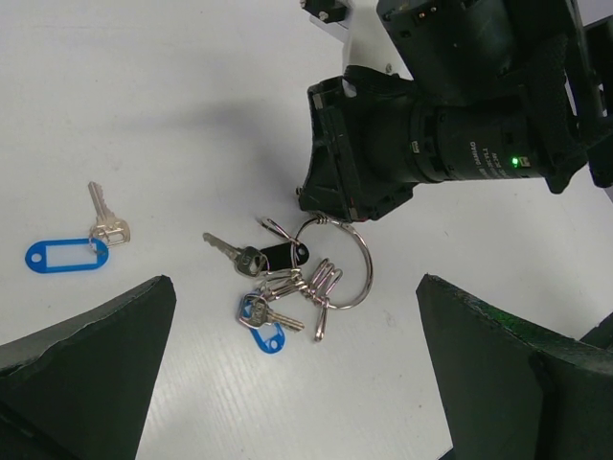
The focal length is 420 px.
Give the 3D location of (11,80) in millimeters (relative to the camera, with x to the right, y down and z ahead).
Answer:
(-222, -112, 308)

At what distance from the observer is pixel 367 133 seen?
268 millimetres

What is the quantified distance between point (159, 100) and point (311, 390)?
271 mm

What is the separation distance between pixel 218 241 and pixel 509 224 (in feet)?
1.178

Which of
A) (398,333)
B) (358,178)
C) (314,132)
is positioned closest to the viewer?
(358,178)

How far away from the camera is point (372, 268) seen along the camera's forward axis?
38.1 cm

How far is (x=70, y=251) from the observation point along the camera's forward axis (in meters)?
0.277

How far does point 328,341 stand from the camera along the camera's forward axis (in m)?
0.334

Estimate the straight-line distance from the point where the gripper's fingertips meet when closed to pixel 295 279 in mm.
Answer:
193

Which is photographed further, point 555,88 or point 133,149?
point 133,149

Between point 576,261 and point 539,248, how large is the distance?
0.066 metres

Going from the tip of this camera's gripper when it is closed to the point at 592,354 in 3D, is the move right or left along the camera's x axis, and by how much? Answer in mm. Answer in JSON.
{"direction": "right", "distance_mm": 59}

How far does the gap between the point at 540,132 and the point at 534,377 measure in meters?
0.152

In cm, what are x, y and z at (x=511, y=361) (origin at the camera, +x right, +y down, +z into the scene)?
(4.2, 2.7, 8.4)

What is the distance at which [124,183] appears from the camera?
1.029ft

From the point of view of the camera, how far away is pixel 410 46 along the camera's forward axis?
7.78 inches

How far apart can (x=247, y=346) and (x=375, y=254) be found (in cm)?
15.3

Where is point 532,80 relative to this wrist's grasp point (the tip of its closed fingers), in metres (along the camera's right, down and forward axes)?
(0.104, -0.086, 0.037)

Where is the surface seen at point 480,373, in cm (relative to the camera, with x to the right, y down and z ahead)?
(4.1, 3.4, 9.9)

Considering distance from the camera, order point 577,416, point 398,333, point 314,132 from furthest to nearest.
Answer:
point 398,333 > point 314,132 > point 577,416

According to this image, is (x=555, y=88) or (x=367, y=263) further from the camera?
(x=367, y=263)

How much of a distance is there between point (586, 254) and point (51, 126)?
2.042 ft

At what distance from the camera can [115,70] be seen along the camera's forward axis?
0.350 m

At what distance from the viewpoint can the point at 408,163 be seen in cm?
25.2

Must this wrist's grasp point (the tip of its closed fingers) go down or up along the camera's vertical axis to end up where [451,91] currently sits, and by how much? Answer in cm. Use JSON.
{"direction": "up", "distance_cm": 8.8}

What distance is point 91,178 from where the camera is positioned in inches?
11.98
